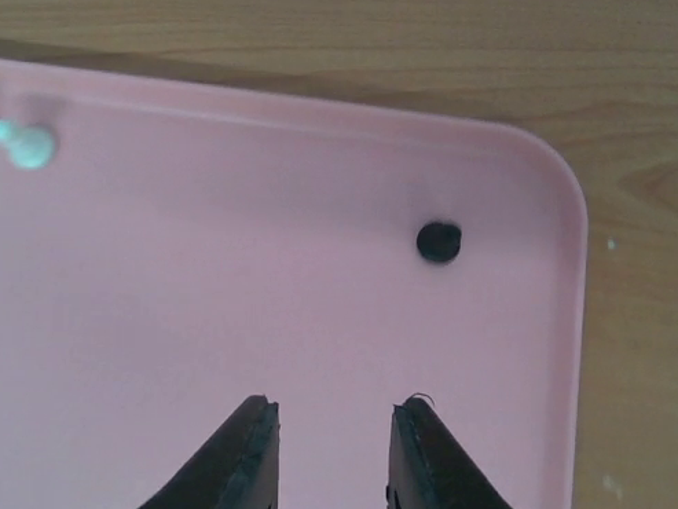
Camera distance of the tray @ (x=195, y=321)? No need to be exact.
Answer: In camera coordinates, the tray @ (x=195, y=321) has a depth of 19 centimeters.
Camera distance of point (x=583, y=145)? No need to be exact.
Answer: In camera coordinates, point (x=583, y=145) has a depth of 21 centimeters.
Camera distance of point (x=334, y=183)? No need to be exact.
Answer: In camera coordinates, point (x=334, y=183) has a depth of 20 centimeters.
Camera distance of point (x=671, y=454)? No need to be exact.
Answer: In camera coordinates, point (x=671, y=454) has a depth of 19 centimeters.
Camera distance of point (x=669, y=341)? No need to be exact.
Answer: In camera coordinates, point (x=669, y=341) has a depth of 20 centimeters.
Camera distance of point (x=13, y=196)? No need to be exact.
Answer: In camera coordinates, point (x=13, y=196) has a depth of 19 centimeters.
